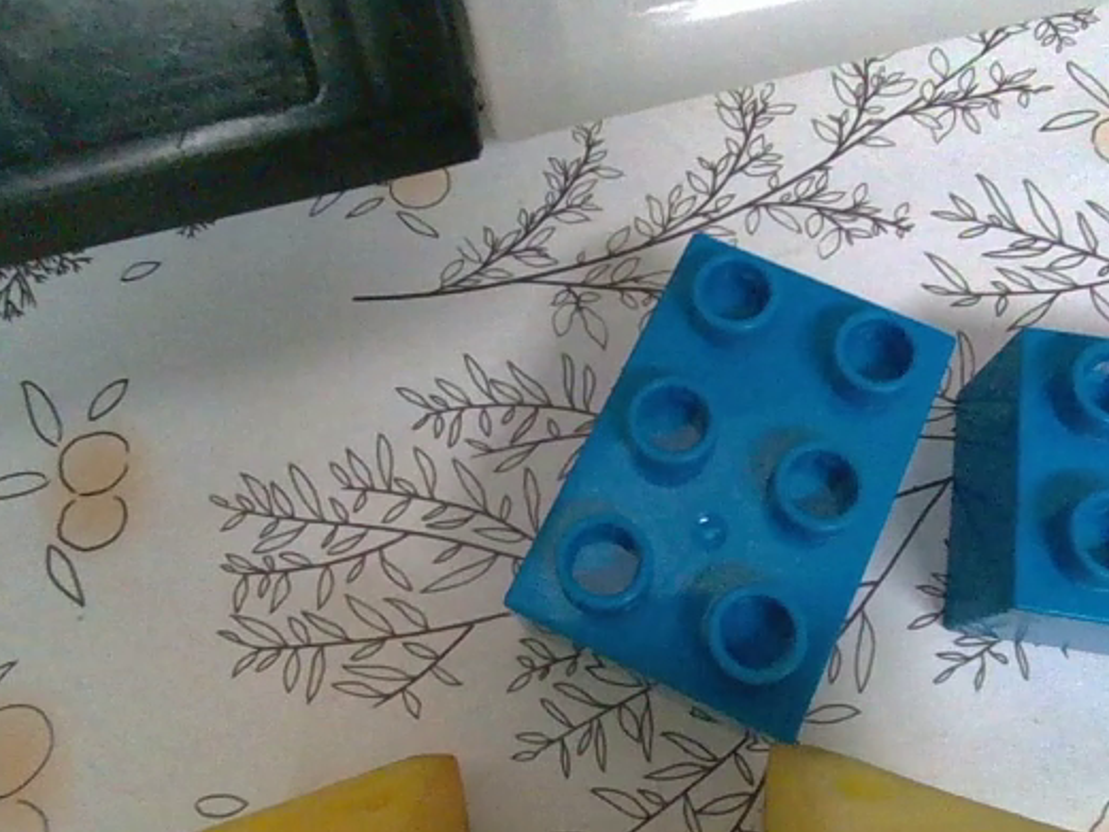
The span of the blue brick located at [701, 552] from edge to edge is 31 millimeters.
